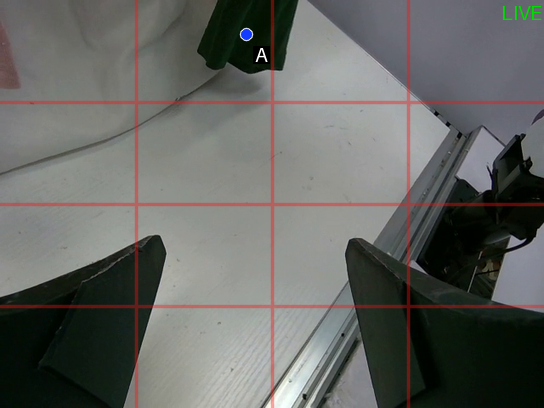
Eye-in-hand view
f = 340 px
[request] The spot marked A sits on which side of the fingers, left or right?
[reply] left
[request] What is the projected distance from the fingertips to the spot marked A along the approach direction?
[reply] 10.8 inches
